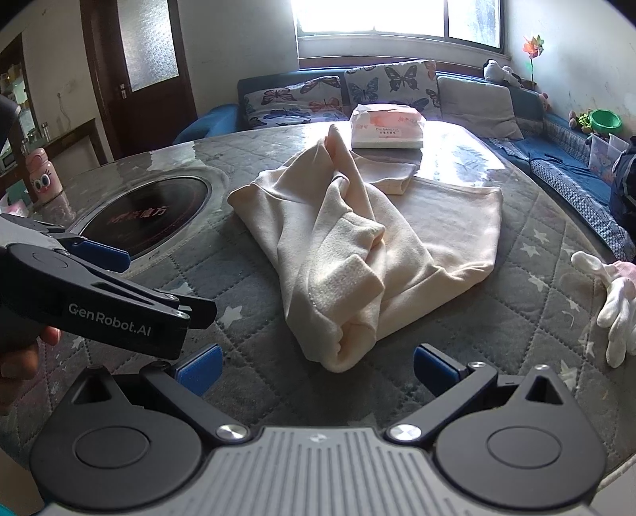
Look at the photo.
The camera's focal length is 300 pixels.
### In this picture, how far from the camera is the spot at x=191, y=81? No need to be exact.
1.63 metres

### How far off is the spot at x=199, y=255 from whoever took this picture? No need to be exact.
0.27 metres

### Between the spot at x=132, y=263 and the spot at x=117, y=131, how much farther out is the latter? No need to be exact.
1.60 metres

### I'd like to know the distance between the spot at x=117, y=131 and the spot at x=258, y=134. No need to be exact.
2.26 metres

### Estimate depth: the spot at x=420, y=331. No need to be exact.
0.19 metres

### What's the camera's distance to the spot at x=124, y=154? No need to be exact.
2.01 metres

### Checking: how far is the spot at x=124, y=154 from the spot at x=191, y=81? No need to be exact.
0.93 metres

